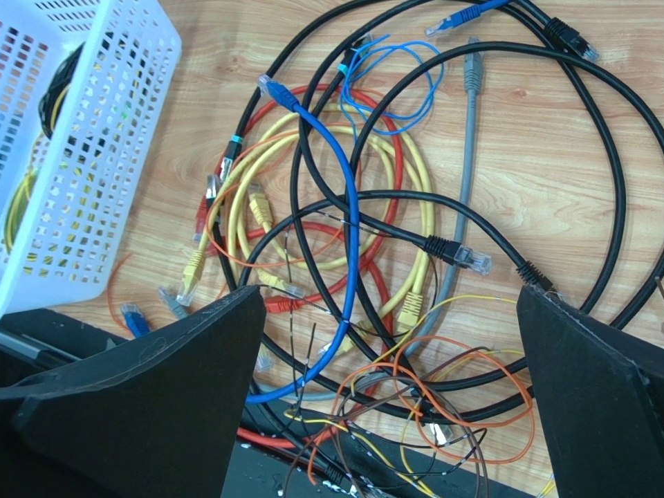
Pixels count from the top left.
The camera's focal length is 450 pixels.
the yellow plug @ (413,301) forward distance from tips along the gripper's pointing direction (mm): 84
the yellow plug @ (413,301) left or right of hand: right
